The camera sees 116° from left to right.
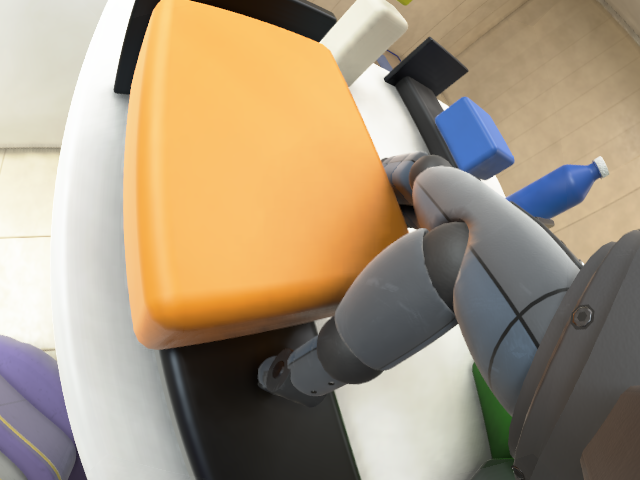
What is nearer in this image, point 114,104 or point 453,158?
point 114,104

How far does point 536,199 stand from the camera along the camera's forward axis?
46.4cm

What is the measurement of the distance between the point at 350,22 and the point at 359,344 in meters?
0.305

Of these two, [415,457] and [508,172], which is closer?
[415,457]

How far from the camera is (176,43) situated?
8.8 cm

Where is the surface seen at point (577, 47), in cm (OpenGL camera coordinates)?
(298.8, 223.4, -230.3)

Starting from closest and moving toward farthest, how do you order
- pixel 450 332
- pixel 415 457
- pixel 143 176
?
pixel 143 176 < pixel 415 457 < pixel 450 332

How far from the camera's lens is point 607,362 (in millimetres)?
25

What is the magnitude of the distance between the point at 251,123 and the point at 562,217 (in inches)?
149.80

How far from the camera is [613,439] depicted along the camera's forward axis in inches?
0.59

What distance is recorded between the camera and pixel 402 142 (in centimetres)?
36.5

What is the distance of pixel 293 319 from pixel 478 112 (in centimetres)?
36.7

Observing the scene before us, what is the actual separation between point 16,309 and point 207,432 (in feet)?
3.197

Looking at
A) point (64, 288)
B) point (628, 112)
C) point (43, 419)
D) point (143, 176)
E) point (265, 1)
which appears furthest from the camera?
point (628, 112)

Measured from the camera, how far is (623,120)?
206.4 centimetres

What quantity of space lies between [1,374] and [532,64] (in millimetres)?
4747

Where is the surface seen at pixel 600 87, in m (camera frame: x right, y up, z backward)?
(3.088, 1.679, -2.204)

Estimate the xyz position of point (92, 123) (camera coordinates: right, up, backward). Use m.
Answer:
(-0.138, 0.071, -0.148)

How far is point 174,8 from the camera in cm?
9.5

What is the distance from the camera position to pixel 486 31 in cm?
318.0

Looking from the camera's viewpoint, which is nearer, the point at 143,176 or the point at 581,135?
the point at 143,176

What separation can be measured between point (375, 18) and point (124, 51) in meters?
0.219

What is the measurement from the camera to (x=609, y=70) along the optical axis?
2.065 meters
